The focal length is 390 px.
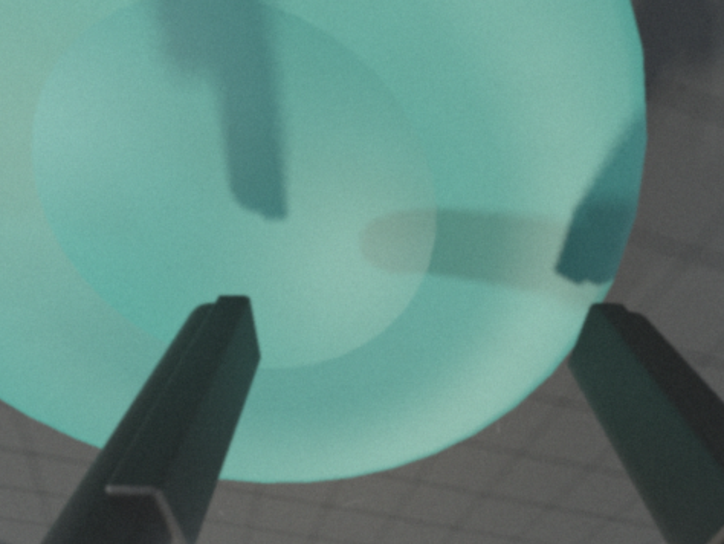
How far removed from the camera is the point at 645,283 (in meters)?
0.126

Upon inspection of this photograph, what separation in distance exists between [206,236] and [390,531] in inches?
7.70

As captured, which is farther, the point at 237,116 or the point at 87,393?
the point at 87,393

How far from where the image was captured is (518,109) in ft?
0.283

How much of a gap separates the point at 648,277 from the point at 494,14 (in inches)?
3.84

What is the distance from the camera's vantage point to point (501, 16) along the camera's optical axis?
0.249ft

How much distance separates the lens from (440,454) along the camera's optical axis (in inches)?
7.04

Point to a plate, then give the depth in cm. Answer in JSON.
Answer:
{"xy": [303, 188], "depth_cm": 10.8}

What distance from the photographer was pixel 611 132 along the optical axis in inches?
3.19

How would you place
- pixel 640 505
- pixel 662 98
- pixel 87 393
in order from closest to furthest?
pixel 662 98 → pixel 87 393 → pixel 640 505

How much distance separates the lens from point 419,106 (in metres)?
0.094

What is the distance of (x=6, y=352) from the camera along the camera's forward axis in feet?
0.417

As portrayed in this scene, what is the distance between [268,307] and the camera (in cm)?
13.1

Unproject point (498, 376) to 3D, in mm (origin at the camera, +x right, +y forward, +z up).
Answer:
(44, 124, -33)

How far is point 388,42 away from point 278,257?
6.6cm

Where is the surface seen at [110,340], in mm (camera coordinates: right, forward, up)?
(-87, 137, -24)

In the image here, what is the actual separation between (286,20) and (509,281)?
8.7 centimetres
